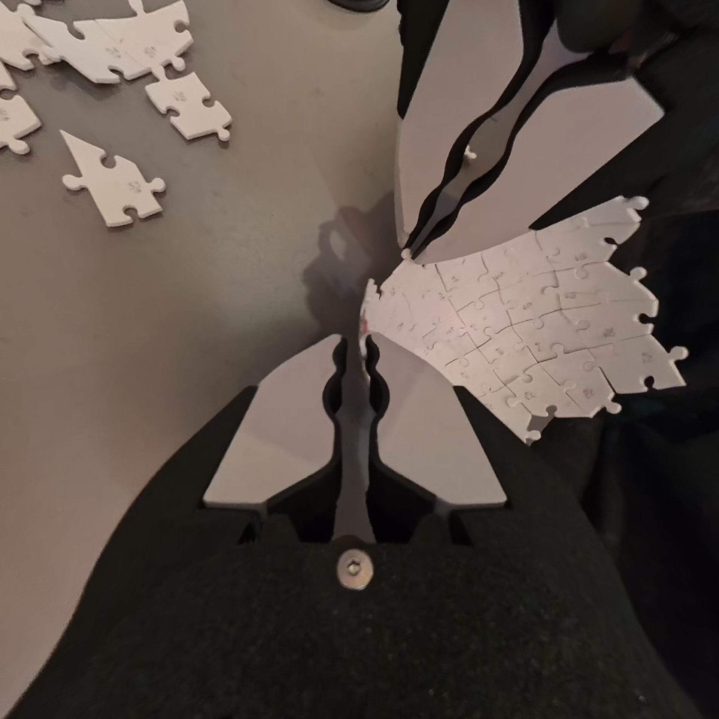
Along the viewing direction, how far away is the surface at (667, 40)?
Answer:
I'd say 7.2 centimeters.
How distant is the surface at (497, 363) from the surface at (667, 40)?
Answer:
About 13.5 centimeters, straight-line.
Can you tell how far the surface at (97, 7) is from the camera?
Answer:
14.0 centimeters.
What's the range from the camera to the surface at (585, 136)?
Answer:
Close to 8.5 centimeters.
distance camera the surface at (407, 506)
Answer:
6.9 centimeters.
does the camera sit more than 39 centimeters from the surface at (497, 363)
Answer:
No
